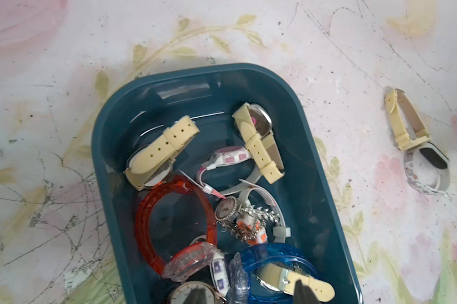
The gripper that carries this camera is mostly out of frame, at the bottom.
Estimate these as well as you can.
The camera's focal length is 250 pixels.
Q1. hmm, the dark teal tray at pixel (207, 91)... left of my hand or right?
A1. Left.

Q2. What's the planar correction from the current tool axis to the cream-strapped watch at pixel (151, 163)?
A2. 0.072 metres to the left; 0.003 metres up.

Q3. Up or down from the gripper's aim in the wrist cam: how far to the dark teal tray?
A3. 0.038 metres up.

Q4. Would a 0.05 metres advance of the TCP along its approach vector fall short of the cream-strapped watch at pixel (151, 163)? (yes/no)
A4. Yes.

